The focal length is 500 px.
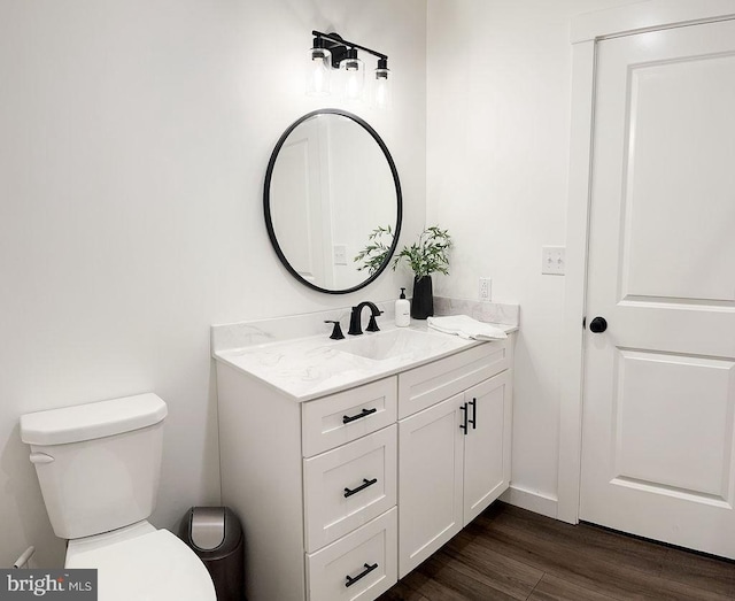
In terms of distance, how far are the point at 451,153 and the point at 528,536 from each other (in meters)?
1.85

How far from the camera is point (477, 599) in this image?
1.84 m

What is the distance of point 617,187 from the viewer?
2.09m

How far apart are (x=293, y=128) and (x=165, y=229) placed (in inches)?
26.3

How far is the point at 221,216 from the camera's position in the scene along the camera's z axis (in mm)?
1852

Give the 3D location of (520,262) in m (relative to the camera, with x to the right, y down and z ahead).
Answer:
(0.72, -0.18, 2.37)

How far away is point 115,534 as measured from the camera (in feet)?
4.83

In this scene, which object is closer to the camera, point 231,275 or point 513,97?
point 231,275

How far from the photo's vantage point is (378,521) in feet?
5.48

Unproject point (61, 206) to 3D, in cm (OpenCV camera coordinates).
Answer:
(-92, -28, 150)

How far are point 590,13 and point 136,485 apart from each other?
2431 millimetres

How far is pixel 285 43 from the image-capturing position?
199 cm

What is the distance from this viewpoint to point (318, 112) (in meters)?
2.11

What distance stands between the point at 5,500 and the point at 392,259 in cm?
179

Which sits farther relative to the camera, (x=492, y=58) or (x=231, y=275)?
(x=492, y=58)

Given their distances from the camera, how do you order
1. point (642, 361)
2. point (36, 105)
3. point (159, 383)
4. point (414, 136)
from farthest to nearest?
point (414, 136) → point (642, 361) → point (159, 383) → point (36, 105)

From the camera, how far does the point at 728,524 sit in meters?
1.98

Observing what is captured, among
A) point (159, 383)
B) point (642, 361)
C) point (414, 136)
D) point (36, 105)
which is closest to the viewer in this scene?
point (36, 105)

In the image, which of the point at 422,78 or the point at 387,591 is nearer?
the point at 387,591

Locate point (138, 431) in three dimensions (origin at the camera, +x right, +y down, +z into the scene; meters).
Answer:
(-0.69, 0.39, 1.51)

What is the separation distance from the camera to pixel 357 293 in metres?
2.38

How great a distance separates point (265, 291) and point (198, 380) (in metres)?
0.43

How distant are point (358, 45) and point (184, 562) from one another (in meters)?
2.11
